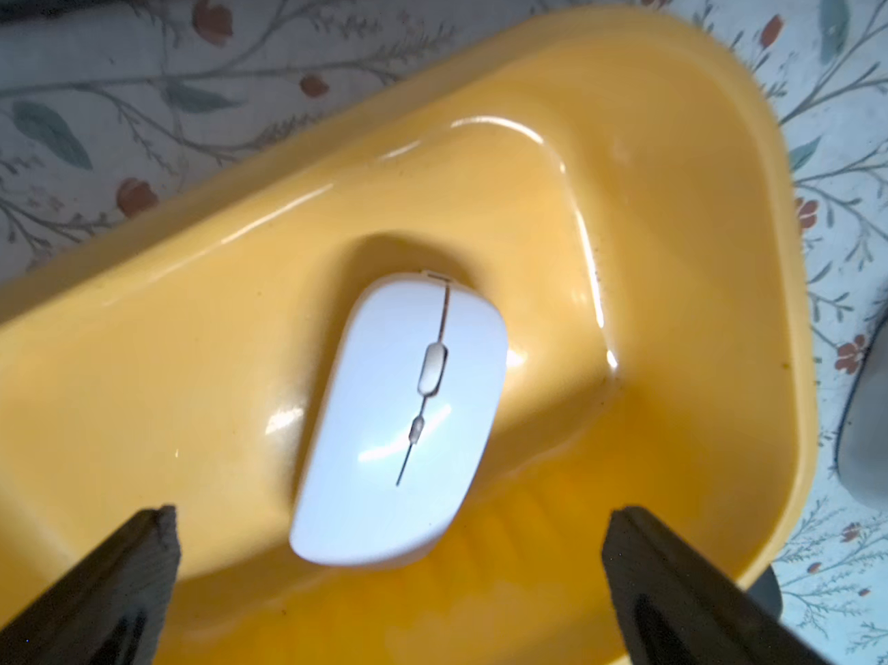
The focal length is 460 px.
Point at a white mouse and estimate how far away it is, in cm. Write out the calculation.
Position in the image: (414, 389)
Opposite edges: (322, 404), (484, 448)
Span in the image = sqrt((484 - 322)^2 + (448 - 404)^2) = 168 px
Physical span: about 5.4 cm
Depth = focal length * physical span / span in the image = 460 * 5.4 / 168 = 14.8 cm
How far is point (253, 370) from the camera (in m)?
0.15
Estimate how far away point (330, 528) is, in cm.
15.1
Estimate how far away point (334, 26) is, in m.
0.13
